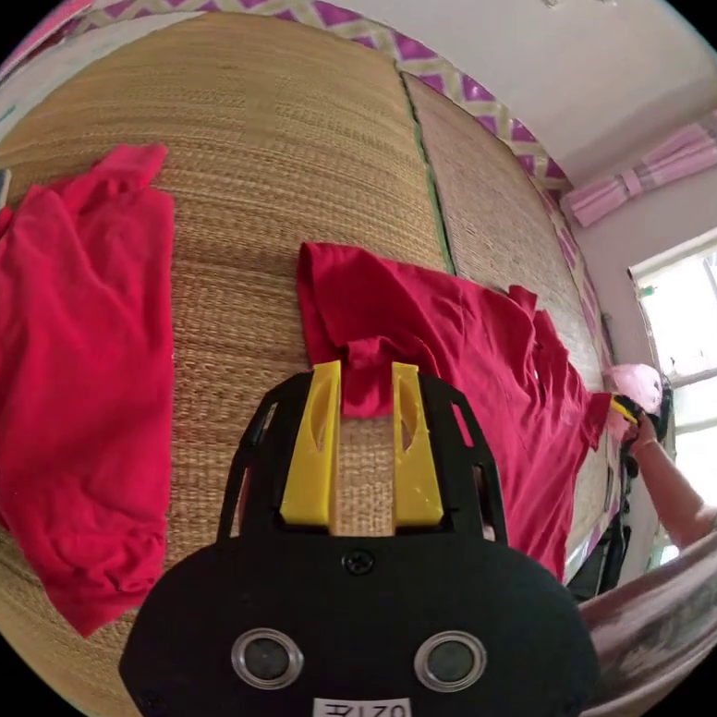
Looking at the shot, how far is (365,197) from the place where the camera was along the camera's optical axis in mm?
361

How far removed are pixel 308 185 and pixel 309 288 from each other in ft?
0.578

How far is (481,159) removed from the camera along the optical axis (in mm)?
805

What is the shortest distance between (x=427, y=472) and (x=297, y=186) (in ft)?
1.228

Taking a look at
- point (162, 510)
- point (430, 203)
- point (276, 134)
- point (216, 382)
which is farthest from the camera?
point (430, 203)

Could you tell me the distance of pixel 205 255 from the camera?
0.758 ft

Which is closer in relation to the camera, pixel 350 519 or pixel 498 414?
pixel 350 519

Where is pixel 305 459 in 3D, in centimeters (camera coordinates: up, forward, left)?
(-3.1, 7.6, 1.7)

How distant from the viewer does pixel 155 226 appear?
0.574ft

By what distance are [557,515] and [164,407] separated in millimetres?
754

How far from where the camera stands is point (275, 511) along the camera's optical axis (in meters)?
0.062

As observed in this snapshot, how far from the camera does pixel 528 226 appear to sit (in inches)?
32.44

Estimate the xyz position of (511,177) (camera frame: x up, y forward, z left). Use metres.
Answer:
(0.887, 0.957, -0.738)

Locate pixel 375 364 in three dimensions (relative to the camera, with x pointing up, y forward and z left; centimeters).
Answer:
(-0.6, 26.3, -1.7)

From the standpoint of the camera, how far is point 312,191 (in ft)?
1.040

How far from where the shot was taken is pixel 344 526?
22.7cm

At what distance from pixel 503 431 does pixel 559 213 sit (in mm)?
2065

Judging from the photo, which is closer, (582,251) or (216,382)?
(216,382)

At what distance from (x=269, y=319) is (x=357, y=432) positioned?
0.473 feet

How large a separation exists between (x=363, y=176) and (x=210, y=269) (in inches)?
11.87

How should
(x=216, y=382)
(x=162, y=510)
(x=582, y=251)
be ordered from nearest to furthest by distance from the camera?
(x=162, y=510) → (x=216, y=382) → (x=582, y=251)

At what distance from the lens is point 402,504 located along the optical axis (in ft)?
0.210

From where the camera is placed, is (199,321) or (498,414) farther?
(498,414)
